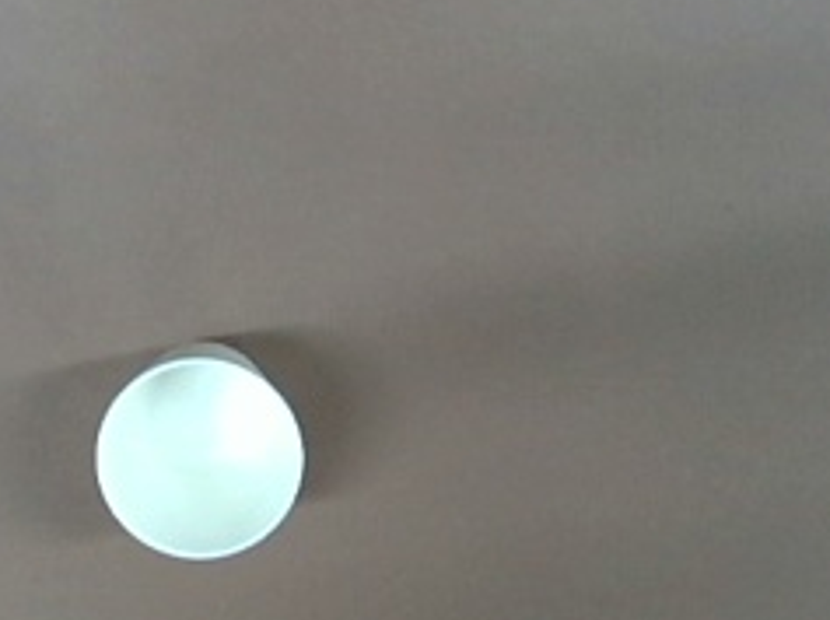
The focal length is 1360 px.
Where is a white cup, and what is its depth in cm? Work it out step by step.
Location: (197, 453)
Edges: (128, 386), (272, 529)
Span in pixels = √((272 − 128)² + (529 − 386)²) = 203 px
True span ≈ 7.7 cm
Distance = focal length × true span ÷ span in pixels = 1360 × 7.7 ÷ 203 = 51.6 cm
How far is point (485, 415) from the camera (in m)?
0.591
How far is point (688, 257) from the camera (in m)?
0.582
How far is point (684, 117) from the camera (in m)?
0.575
